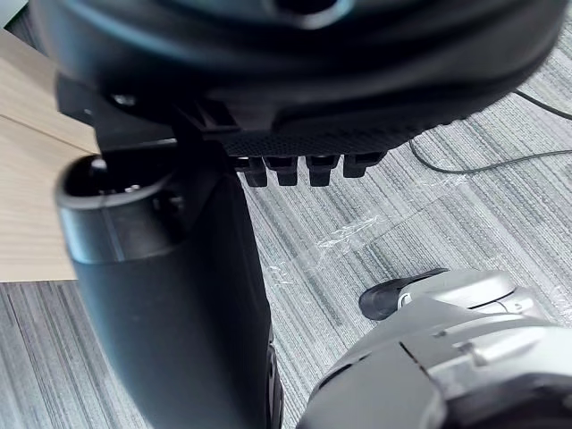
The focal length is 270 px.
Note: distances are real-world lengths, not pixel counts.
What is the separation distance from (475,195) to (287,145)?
60.1 centimetres

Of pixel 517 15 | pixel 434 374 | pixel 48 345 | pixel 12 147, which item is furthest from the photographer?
pixel 48 345

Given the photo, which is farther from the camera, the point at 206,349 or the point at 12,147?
the point at 12,147

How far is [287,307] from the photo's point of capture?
0.62 meters

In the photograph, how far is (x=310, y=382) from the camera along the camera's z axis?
58.6cm

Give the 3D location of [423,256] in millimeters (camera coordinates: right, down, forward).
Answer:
(269, 79, 558)

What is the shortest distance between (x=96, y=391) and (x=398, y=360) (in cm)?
89.6

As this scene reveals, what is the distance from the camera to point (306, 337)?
1.965 feet

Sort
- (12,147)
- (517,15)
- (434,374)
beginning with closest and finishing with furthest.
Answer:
(517,15) < (434,374) < (12,147)

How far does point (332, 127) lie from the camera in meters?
0.07

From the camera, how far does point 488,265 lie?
52.6 centimetres

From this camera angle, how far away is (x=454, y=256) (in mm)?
543

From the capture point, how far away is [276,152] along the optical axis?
8.0 cm

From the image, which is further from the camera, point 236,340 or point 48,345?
point 48,345

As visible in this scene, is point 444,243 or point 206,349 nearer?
point 206,349

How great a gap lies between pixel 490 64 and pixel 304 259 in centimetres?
58.1

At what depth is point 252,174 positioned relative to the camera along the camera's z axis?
11.9 centimetres

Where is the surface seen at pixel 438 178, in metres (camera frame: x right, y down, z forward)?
(0.306, -0.082, 0.570)

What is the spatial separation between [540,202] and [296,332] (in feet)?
1.81

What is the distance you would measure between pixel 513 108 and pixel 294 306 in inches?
24.22

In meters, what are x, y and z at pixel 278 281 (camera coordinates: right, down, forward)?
(-0.031, 0.150, 0.630)

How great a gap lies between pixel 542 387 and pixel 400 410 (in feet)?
0.18

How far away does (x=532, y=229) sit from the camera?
515mm
